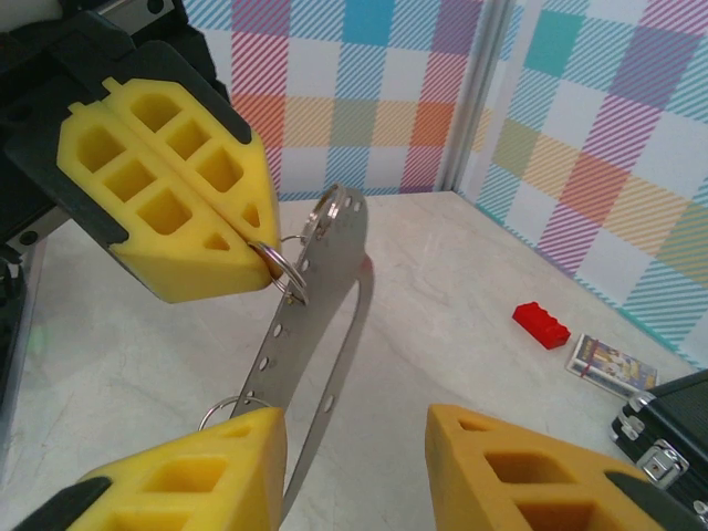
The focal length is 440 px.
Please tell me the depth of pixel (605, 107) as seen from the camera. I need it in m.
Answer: 0.633 m
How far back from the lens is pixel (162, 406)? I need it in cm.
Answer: 38.3 cm
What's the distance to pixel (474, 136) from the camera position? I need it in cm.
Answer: 88.1 cm
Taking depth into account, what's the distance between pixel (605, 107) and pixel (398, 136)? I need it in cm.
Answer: 35.3 cm
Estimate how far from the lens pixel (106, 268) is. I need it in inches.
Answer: 21.0 in
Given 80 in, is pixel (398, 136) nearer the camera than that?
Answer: yes
